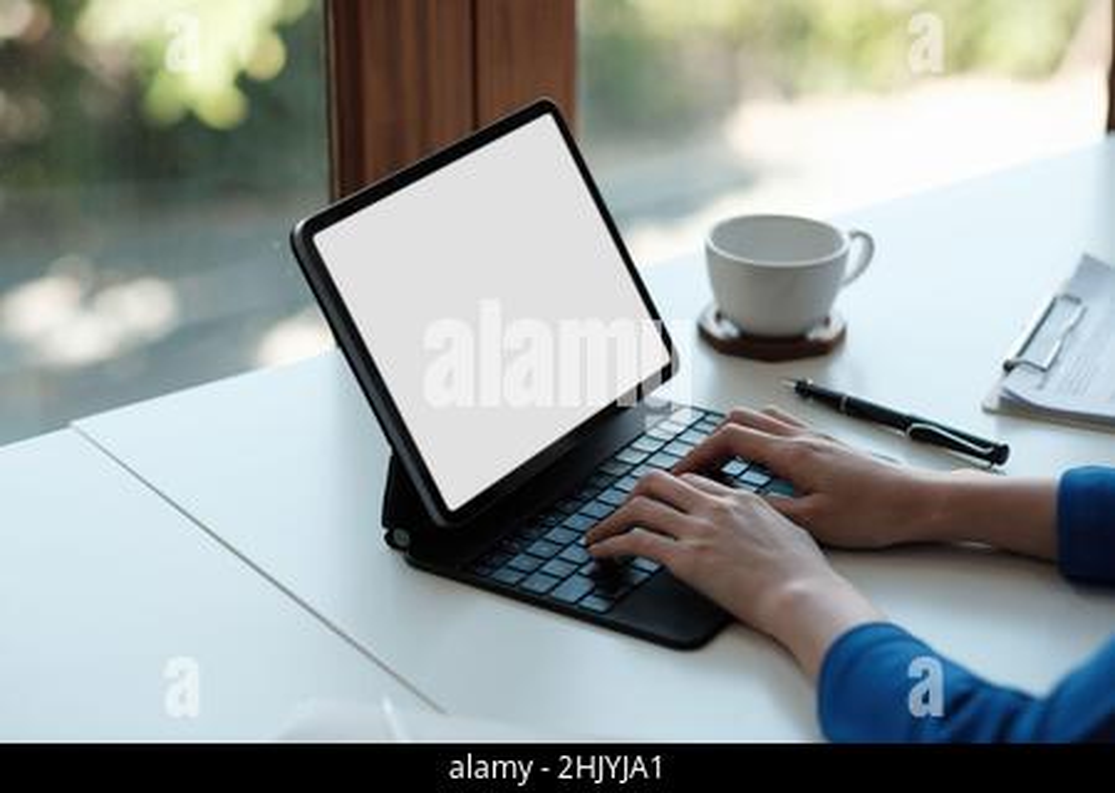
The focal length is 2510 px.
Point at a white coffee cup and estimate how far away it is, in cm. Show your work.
Position in the image: (781, 271)
Edges: (709, 278), (870, 261)
Apparent size = sqrt((870 - 709)**2 + (278 - 261)**2) = 162 px
Physical size ~ 10.7 cm
Distance from the camera = focal length * physical size / apparent size = 2510 * 10.7 / 162 = 165.8 cm
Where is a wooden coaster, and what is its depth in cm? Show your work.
Position in the image: (769, 345)
Edges: (702, 335), (841, 340)
Apparent size = sqrt((841 - 702)**2 + (340 - 335)**2) = 139 px
Physical size ~ 9.3 cm
Distance from the camera = focal length * physical size / apparent size = 2510 * 9.3 / 139 = 167.9 cm
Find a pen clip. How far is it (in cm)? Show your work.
Position in the image: (950, 442)
Edges: (908, 427), (994, 457)
Apparent size = sqrt((994 - 908)**2 + (457 - 427)**2) = 91 px
Physical size ~ 5.6 cm
Distance from the camera = focal length * physical size / apparent size = 2510 * 5.6 / 91 = 154.5 cm
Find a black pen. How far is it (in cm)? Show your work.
Position in the image: (903, 422)
Edges: (784, 382), (1007, 457)
Apparent size = sqrt((1007 - 784)**2 + (457 - 382)**2) = 235 px
Physical size ~ 14.4 cm
Distance from the camera = focal length * physical size / apparent size = 2510 * 14.4 / 235 = 153.8 cm
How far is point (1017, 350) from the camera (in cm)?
166.1
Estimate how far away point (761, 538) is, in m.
1.383
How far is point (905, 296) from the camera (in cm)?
177.5
